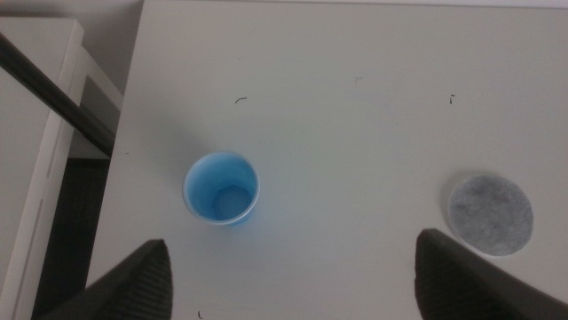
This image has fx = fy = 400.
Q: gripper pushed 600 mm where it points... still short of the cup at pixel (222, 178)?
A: nope
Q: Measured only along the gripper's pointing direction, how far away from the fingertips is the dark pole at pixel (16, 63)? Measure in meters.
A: Close to 0.225 m.
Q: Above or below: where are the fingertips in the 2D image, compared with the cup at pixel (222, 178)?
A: In the 2D image, the fingertips are below the cup at pixel (222, 178).
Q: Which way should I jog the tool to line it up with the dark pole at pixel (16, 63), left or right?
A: Left.
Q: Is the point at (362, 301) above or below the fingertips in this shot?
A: The point at (362, 301) appears below the fingertips in the shot.
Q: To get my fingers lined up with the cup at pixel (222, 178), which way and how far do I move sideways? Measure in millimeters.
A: 69 mm to the left.
